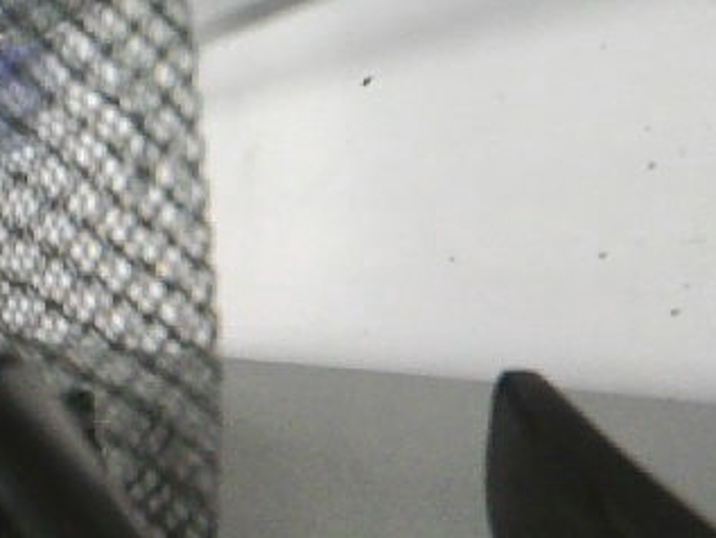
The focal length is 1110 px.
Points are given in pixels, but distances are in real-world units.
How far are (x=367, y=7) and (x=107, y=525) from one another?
17.7 centimetres

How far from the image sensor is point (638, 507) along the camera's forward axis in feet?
0.290

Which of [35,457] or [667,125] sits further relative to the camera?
[667,125]

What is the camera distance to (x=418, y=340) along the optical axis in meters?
0.232

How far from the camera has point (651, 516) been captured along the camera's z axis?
87 mm

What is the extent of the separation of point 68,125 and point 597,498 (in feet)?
0.190

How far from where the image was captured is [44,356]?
0.347 feet

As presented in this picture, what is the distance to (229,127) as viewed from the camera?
0.280m

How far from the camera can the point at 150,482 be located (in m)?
0.114

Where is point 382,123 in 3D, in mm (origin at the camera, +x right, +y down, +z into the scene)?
(5, -30, 231)

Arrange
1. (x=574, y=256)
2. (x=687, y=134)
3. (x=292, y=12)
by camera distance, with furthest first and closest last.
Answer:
1. (x=292, y=12)
2. (x=574, y=256)
3. (x=687, y=134)

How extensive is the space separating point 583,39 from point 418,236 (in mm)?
56

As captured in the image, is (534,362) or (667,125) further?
(534,362)

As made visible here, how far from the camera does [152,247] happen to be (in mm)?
115

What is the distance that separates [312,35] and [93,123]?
146 mm

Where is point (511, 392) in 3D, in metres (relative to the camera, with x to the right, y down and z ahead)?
(0.015, 0.012, 0.111)

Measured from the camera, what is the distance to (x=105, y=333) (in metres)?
0.111

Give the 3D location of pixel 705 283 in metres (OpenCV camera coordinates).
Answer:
(0.053, 0.002, 0.175)

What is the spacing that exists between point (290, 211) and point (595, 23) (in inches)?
3.82

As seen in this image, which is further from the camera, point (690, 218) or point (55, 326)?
point (690, 218)

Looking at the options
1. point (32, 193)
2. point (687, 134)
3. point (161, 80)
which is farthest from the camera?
point (687, 134)

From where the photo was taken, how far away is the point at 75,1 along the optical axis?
0.104 metres

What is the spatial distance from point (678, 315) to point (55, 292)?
0.108 metres
